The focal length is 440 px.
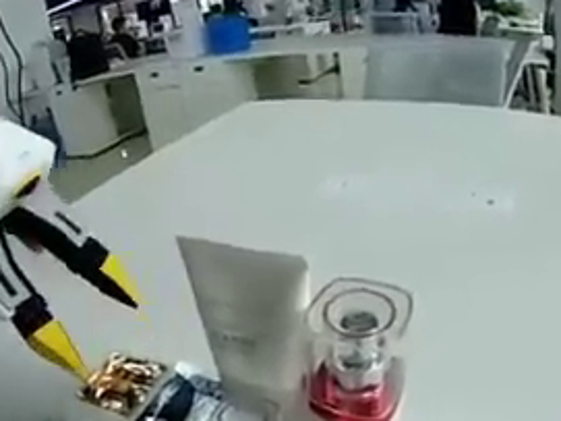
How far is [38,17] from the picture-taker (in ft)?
12.791

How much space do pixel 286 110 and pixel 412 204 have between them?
0.626 m

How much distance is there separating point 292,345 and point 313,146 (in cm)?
70.7

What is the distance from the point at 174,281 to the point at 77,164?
3496 mm

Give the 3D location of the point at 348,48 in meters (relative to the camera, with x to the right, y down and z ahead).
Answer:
(0.412, -0.943, 2.397)

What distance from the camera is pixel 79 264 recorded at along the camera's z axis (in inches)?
12.04

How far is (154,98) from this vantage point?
119.67 inches

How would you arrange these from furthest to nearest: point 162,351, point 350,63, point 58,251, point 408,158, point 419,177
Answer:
point 350,63 → point 408,158 → point 419,177 → point 162,351 → point 58,251

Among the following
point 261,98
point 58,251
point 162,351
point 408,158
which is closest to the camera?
point 58,251

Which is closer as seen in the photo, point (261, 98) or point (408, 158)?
point (408, 158)

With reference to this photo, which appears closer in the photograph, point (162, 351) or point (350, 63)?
point (162, 351)

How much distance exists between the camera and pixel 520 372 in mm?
302

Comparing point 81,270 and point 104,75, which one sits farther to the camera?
point 104,75

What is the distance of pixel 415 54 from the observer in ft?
3.989

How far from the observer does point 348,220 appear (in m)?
0.559

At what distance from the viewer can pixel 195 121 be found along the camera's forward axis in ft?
9.684

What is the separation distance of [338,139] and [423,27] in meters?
2.841

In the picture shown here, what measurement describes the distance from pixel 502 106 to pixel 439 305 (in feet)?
2.796

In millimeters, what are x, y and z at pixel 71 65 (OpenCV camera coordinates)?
(-1769, -1325, 3346)

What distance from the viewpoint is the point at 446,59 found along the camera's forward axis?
114.7 centimetres

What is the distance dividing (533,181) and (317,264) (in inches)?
15.94

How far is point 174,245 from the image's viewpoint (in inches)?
21.91

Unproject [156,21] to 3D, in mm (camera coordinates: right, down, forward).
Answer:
(-1501, -2457, 5044)
